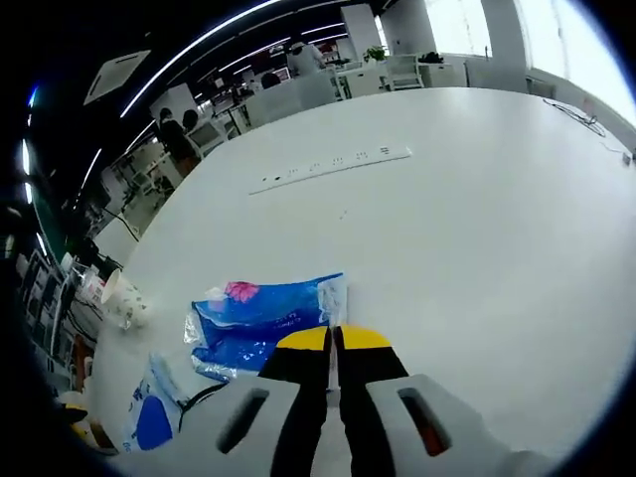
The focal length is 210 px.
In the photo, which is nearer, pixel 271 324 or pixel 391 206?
pixel 271 324

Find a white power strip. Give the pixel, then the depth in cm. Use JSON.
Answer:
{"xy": [333, 166], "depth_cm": 38.7}

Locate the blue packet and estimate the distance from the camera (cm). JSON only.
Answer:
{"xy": [260, 320], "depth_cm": 14.5}

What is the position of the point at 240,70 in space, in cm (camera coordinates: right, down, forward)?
(-136.5, -258.2, 236.6)

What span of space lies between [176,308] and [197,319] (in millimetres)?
152

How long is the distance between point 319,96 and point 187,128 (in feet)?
7.25

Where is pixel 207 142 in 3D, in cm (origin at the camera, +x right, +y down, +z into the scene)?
(-160.4, -121.0, 228.9)

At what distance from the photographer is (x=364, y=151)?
39.8cm

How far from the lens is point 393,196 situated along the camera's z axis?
0.28m

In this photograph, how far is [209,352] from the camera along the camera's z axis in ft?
0.46

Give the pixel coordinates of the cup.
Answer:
(123, 298)

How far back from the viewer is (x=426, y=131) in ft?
1.31

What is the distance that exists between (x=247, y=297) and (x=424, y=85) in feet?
10.90

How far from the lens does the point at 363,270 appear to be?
216 mm

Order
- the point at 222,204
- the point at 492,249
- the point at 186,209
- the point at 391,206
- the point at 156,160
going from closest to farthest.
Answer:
the point at 492,249, the point at 391,206, the point at 222,204, the point at 186,209, the point at 156,160

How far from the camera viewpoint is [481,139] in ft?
1.07

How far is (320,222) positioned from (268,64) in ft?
11.01

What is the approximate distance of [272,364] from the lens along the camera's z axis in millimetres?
69

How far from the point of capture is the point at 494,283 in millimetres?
154

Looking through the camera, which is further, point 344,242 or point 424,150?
point 424,150
